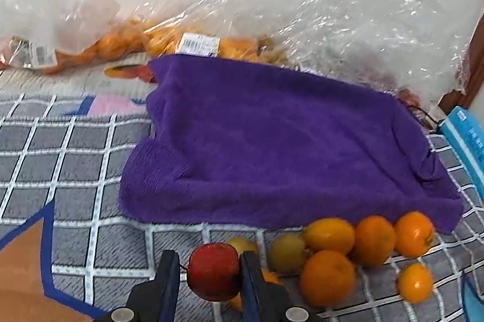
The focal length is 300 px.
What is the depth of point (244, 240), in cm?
19.8
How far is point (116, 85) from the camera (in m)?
0.32
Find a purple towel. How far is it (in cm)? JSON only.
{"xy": [254, 145], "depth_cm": 28.5}
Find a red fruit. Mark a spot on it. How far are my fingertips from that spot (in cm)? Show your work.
Where the fingertips would meet: pixel (207, 261), depth ≈ 13.1 cm
Red fruit: pixel (213, 263), depth ≈ 11.0 cm
Ahead = object depth - fingertip depth = 11.0 - 13.1 = -2.1 cm
Right of the fingertips ≈ 0.3 cm
Down from the fingertips ≈ -0.5 cm
Straight-line distance = √(ahead² + right² + down²) = √((-2.1)² + 0.3² + (-0.5)²) = 2.2 cm
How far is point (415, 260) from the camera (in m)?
0.23
